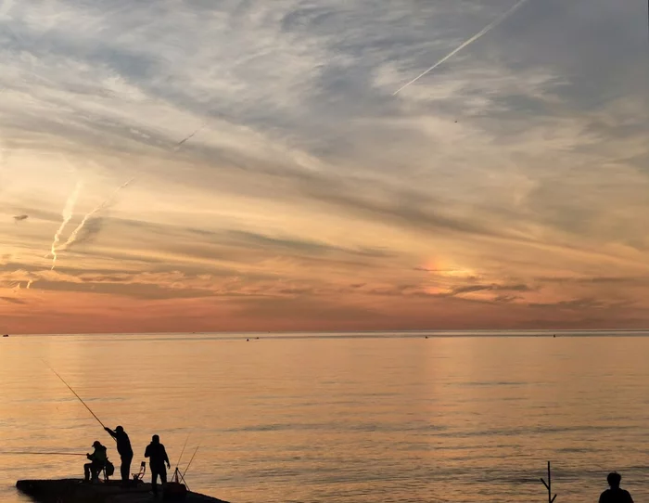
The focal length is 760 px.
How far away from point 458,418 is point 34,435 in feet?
117

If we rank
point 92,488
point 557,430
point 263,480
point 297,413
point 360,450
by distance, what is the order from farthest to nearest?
point 297,413
point 557,430
point 360,450
point 263,480
point 92,488

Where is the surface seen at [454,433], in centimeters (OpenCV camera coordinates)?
(1007, 1408, 5844)

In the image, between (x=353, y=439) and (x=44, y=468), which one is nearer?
(x=44, y=468)

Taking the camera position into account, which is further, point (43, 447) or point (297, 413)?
point (297, 413)

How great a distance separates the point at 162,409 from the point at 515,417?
111 ft

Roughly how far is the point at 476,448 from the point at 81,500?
27.7m

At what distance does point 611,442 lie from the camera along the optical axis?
52.8 meters

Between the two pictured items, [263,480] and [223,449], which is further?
[223,449]

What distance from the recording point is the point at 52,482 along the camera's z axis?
36938 millimetres

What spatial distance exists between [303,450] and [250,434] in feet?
28.3

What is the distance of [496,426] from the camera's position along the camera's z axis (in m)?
61.3

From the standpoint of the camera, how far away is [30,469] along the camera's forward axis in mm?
45531

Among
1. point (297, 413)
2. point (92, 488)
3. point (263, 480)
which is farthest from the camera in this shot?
point (297, 413)

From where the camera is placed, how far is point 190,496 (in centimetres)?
2980

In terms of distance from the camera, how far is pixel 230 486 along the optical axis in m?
40.4

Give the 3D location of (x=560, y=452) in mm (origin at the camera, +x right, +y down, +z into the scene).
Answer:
(15480, 13169, 49594)

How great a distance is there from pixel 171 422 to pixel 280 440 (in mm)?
15655

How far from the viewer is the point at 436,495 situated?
38.3 meters

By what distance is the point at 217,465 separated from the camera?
151 feet

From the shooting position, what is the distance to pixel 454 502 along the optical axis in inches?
1441

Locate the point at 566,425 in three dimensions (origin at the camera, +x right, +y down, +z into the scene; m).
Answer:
(19.81, 14.26, 62.00)

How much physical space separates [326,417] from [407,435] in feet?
38.5
